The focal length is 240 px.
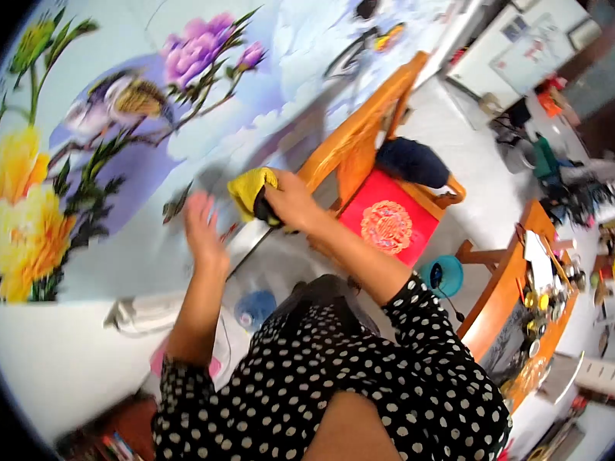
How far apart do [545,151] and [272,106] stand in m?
2.42

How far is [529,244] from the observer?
2.259 ft

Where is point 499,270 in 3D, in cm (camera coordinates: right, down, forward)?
(77.8, 18.0, 72.4)

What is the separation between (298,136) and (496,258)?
0.99 m

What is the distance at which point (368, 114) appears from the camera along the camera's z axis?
0.44 m

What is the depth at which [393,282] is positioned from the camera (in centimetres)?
33.1

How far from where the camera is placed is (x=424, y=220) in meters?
1.00

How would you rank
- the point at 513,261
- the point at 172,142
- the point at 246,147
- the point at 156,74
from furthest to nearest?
the point at 513,261
the point at 246,147
the point at 172,142
the point at 156,74

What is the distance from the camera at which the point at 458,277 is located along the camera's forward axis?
121.9cm

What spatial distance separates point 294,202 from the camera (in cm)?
32.0

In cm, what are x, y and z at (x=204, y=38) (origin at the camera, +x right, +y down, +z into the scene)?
(-15.4, -26.5, 22.7)

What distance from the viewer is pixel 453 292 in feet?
4.02

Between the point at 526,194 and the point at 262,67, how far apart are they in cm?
214.6

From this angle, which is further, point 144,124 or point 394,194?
point 394,194

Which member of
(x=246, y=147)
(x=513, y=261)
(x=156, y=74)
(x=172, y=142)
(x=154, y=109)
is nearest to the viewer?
(x=156, y=74)

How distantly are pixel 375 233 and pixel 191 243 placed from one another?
2.681 ft

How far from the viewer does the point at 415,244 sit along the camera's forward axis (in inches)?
39.42

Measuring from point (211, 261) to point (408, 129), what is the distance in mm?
1445

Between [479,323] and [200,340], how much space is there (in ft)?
3.04

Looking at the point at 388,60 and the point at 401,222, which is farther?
the point at 401,222

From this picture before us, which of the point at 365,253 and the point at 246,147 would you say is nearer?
the point at 365,253

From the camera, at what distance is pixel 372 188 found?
3.299ft

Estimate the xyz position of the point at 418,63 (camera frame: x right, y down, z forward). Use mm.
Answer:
(300, -463, 479)
